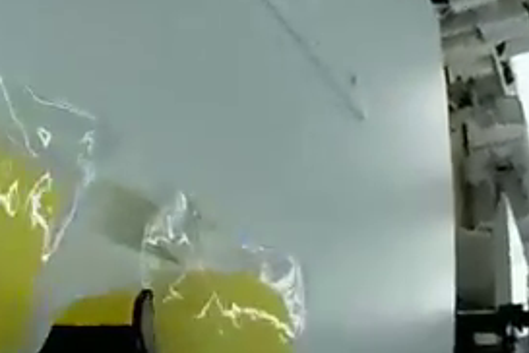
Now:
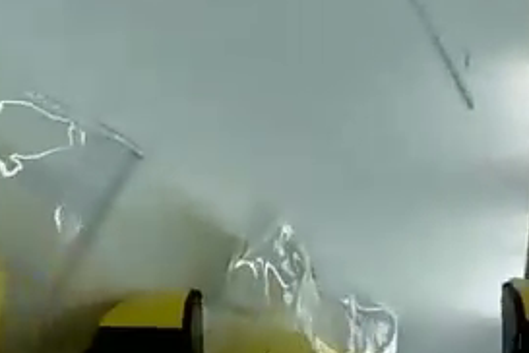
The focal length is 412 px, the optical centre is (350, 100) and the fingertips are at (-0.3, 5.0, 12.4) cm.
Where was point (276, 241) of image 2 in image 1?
[178, 204]
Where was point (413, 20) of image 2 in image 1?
[302, 60]
